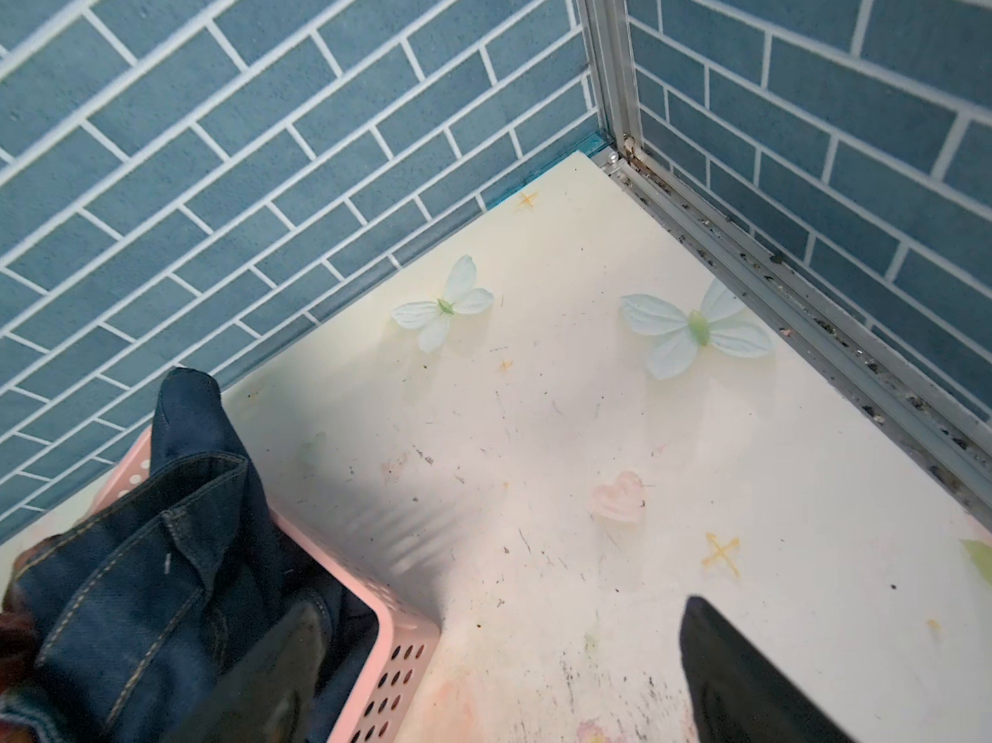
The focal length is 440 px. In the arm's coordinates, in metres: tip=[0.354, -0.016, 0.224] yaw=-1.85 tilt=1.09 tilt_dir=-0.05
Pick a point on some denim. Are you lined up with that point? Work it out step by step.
Denim: at (142, 585)
Where the gripper would land if lowered vertically: (630, 655)
Gap right in the image: about -0.213 m
Gap up in the image: about 0.026 m
Image right, in the arm's axes = (cos(yaw), sin(yaw)) = (cos(-1.85), sin(-1.85)) = (-0.276, -0.961)
Image up, in the arm's axes = (-sin(yaw), cos(yaw)) = (0.961, -0.276)
Move = gap right * image right + gap up * image up = -0.213 * (-0.276, -0.961) + 0.026 * (0.961, -0.276) = (0.084, 0.198) m
Target = tip + move = (0.354, -0.016) + (0.084, 0.198) = (0.438, 0.182) m
Distance to move = sqrt(0.084^2 + 0.198^2) = 0.215 m
Lined up (within 0.02 m)? 0.215 >= 0.02, so no
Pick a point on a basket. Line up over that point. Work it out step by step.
Basket: at (404, 644)
Where the gripper would land if lowered vertically: (630, 655)
Gap right in the image: about -0.126 m
Gap up in the image: about 0.004 m
Image right, in the arm's axes = (cos(yaw), sin(yaw)) = (cos(-1.85), sin(-1.85)) = (-0.276, -0.961)
Image up, in the arm's axes = (-sin(yaw), cos(yaw)) = (0.961, -0.276)
Move = gap right * image right + gap up * image up = -0.126 * (-0.276, -0.961) + 0.004 * (0.961, -0.276) = (0.039, 0.120) m
Target = tip + move = (0.354, -0.016) + (0.039, 0.120) = (0.393, 0.104) m
Distance to move = sqrt(0.039^2 + 0.120^2) = 0.126 m
Lined up to begin with (within 0.02 m)? 0.126 >= 0.02, so no
